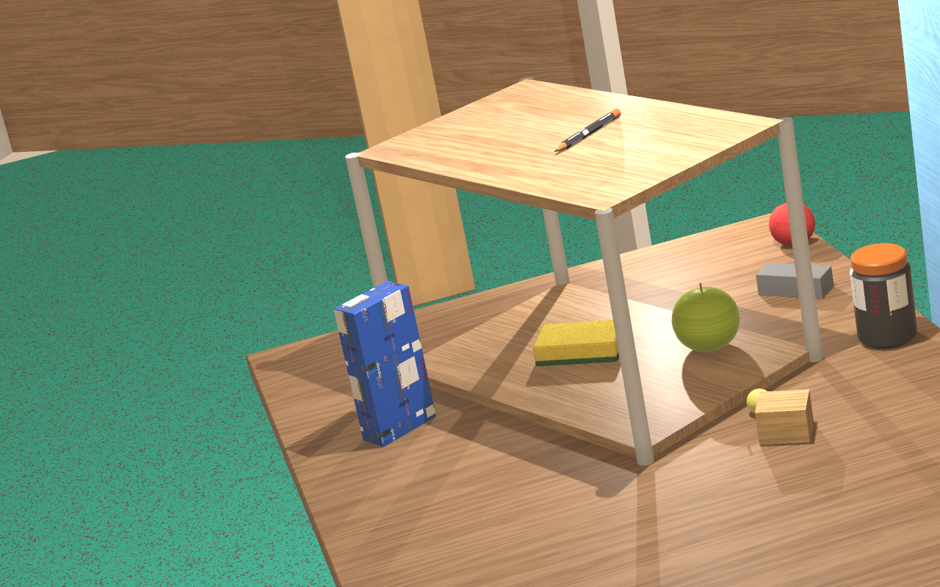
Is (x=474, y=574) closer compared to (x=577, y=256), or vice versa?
(x=474, y=574)

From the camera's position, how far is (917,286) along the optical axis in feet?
15.161

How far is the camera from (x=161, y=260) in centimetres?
569.1

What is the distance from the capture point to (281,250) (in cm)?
558.6

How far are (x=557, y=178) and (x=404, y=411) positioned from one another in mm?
359

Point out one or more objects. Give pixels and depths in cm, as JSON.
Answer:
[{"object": "block", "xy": [786, 280], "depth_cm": 260.1}, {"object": "box", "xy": [385, 362], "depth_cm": 240.4}]

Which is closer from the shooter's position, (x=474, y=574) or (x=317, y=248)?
(x=474, y=574)

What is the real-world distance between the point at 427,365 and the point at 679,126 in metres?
0.467

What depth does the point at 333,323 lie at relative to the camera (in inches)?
198.72

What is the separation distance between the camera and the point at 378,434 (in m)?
2.421

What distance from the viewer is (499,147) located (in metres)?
2.414

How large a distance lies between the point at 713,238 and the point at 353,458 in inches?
27.17

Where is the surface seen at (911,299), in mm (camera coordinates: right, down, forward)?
(520, 6, 2408)

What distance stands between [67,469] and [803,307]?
253.6 cm

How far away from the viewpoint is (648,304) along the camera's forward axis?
263.3 cm

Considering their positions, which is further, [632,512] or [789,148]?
[789,148]

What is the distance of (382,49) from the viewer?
4806 millimetres

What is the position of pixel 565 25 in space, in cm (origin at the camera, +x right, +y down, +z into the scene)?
(27.8, -78.4, 597.4)
